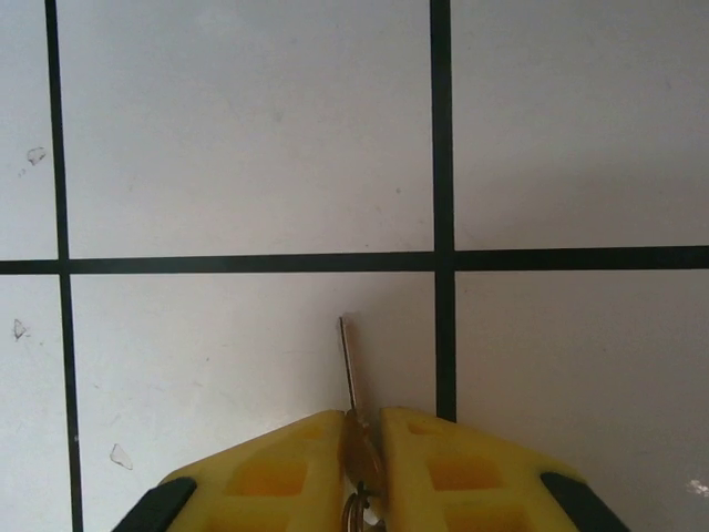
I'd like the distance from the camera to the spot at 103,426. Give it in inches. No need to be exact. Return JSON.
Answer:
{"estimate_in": 5}
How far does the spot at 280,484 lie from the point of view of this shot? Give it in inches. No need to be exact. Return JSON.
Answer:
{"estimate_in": 3}
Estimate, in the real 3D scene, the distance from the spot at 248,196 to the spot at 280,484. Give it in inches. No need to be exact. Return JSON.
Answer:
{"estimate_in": 2}
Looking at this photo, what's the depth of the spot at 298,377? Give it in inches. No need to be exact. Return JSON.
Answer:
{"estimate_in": 4}
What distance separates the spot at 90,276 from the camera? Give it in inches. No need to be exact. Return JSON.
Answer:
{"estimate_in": 4}
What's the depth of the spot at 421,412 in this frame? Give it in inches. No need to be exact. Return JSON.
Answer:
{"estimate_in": 3}
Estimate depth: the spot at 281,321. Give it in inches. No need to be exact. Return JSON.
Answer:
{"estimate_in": 4}
